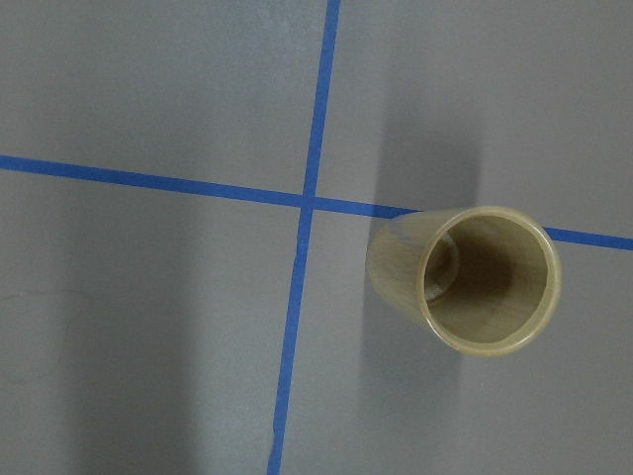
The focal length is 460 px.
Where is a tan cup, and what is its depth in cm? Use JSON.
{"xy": [471, 272], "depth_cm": 35.6}
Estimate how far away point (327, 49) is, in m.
0.366
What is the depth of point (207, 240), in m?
0.358
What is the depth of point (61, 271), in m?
0.345
